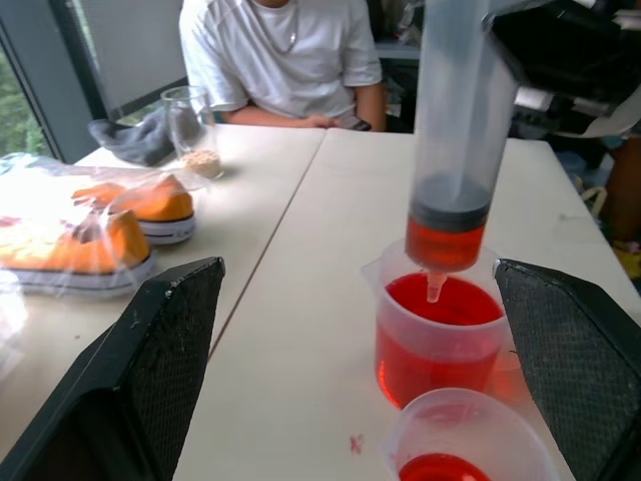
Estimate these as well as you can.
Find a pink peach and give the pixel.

I don't see any pink peach in this image.

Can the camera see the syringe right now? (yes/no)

Yes.

